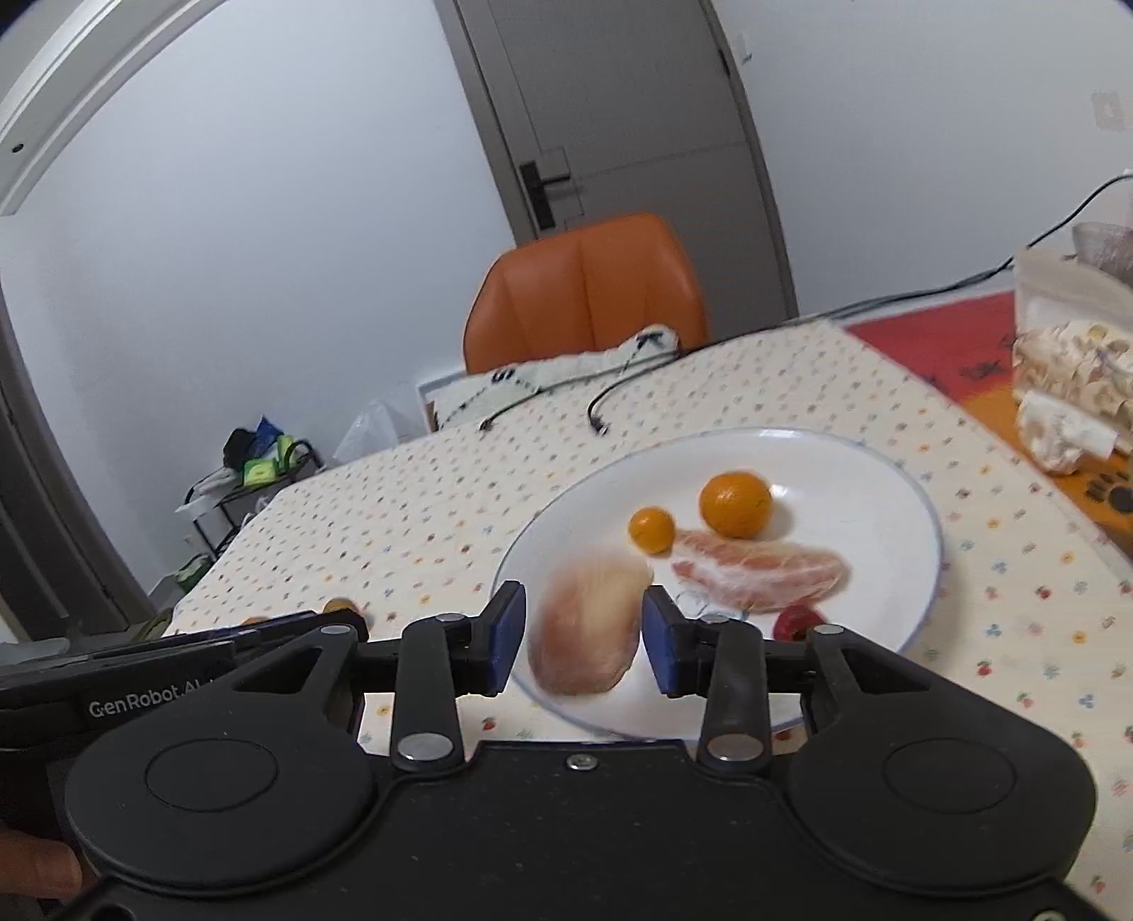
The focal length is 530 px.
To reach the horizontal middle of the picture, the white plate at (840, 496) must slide left.
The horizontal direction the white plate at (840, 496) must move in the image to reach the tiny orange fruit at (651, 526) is left.
